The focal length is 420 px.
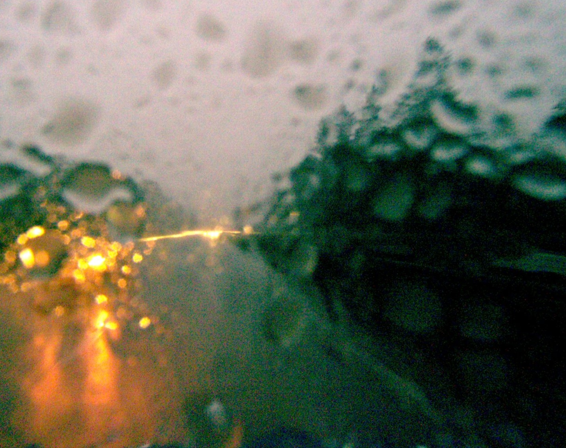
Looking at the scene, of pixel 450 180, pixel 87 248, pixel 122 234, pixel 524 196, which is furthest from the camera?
pixel 122 234

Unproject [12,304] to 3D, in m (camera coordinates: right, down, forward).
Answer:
(-6.77, 2.01, 9.35)

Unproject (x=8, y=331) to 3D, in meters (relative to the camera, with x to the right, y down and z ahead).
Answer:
(-4.92, 1.92, 6.67)

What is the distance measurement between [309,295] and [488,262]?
4.53 meters

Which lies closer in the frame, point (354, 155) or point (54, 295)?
point (54, 295)

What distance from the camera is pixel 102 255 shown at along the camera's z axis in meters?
10.4

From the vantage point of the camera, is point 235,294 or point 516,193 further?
point 516,193

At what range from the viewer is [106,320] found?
24.6 feet

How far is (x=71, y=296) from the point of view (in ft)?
32.8

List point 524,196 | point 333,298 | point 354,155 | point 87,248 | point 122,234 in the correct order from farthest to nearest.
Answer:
point 354,155 → point 122,234 → point 524,196 → point 87,248 → point 333,298

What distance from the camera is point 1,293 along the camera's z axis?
36.7 ft

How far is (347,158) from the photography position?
83484 millimetres

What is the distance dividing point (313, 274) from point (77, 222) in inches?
266

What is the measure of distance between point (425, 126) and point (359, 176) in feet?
71.7

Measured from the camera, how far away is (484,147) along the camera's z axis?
5818cm

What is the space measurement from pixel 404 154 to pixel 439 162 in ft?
15.8

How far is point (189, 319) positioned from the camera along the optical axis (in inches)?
293

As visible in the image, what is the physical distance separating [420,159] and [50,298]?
187 feet

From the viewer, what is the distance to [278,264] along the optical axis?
52.1ft

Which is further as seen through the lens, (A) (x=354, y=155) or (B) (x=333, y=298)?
(A) (x=354, y=155)

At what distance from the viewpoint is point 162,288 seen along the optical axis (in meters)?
7.12

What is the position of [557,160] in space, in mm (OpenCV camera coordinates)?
(26871, -6226, 48048)

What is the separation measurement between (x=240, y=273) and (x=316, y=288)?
7.55ft
